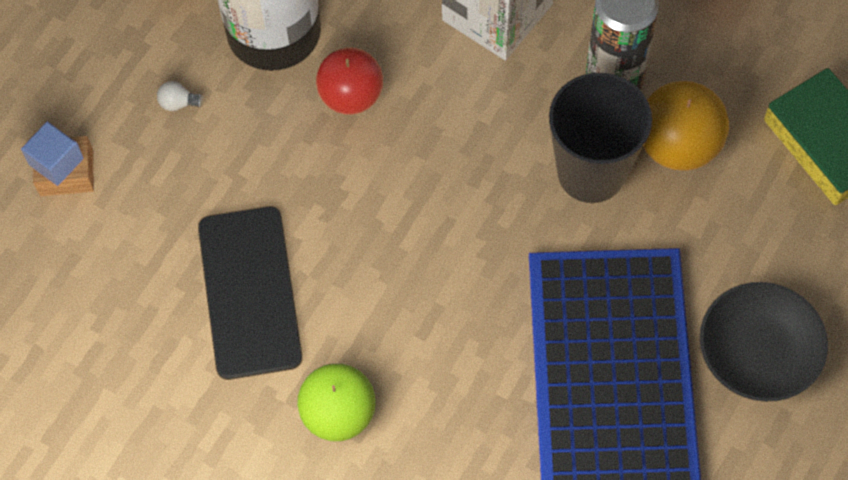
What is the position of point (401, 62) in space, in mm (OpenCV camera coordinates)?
(-21, -162, 1619)

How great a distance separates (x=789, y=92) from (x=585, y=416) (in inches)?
13.77

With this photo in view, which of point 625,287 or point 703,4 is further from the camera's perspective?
point 703,4

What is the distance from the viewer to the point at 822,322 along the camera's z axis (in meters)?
1.482

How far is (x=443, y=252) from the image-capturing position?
1543mm

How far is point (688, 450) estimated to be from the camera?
145.3 cm

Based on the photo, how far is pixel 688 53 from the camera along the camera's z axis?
63.72 inches

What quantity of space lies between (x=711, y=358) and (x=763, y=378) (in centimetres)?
4.8

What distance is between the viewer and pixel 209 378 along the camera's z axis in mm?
1500

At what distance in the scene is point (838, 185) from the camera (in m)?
1.529

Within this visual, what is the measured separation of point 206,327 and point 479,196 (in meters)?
0.265

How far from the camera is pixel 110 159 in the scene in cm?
158.4

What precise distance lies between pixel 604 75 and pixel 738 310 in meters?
0.230

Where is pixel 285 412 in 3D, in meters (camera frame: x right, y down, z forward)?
(-0.116, 0.144, 1.487)

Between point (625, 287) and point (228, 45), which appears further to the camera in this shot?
point (228, 45)

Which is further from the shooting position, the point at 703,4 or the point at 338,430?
the point at 703,4

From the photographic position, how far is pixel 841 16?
1.632 m
